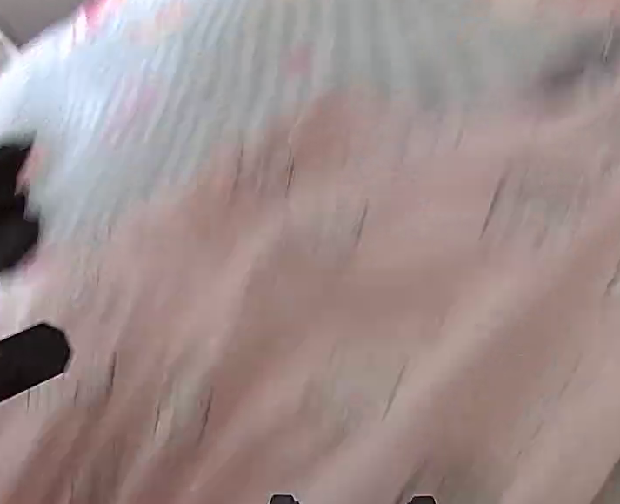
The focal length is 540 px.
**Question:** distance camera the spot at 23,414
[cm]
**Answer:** Close to 29.5 cm.

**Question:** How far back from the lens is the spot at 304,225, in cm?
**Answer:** 28.4 cm or so.

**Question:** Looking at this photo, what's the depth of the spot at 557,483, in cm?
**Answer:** 15.1 cm.

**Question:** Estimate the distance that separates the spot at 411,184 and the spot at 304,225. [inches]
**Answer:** Around 2.3 in, point to point.

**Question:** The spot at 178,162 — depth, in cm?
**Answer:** Looks like 42.9 cm.

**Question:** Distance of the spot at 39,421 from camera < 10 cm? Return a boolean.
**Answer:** false

